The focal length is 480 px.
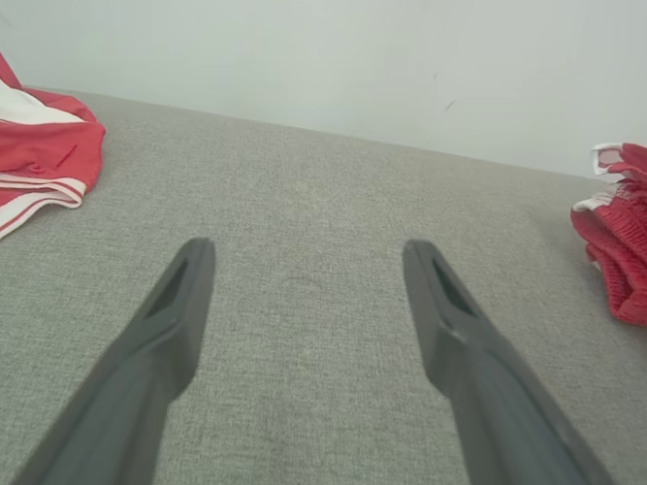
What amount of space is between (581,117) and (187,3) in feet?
1.775

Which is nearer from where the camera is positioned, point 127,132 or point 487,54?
point 127,132

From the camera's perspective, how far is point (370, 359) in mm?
225

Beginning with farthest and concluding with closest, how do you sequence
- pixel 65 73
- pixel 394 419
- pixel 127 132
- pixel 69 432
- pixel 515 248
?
pixel 65 73 → pixel 127 132 → pixel 515 248 → pixel 394 419 → pixel 69 432

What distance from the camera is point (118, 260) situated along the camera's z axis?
0.240 m

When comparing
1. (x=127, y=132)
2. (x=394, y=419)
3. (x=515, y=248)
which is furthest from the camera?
(x=127, y=132)

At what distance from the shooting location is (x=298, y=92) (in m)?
0.613

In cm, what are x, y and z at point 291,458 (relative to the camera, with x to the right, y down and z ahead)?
(-1.3, 8.5, 18.4)

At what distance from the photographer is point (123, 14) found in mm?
543

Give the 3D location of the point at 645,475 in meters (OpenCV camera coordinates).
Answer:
(0.144, 0.105, 0.214)

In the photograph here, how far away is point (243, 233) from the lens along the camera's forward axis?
277mm

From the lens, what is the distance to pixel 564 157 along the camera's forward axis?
693 millimetres

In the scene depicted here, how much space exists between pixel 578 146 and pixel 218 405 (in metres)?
0.671

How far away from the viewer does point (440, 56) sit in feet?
1.973

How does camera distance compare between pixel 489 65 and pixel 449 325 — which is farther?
pixel 489 65

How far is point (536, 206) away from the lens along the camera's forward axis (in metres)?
0.398

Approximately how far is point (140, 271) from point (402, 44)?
0.480 meters

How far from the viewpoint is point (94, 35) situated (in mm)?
552

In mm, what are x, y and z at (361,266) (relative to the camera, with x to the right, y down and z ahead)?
(21, 14, 275)

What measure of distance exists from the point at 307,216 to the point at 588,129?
0.546 meters

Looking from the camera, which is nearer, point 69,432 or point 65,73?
point 69,432

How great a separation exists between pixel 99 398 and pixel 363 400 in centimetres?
15.6

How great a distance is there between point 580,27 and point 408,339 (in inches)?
21.65
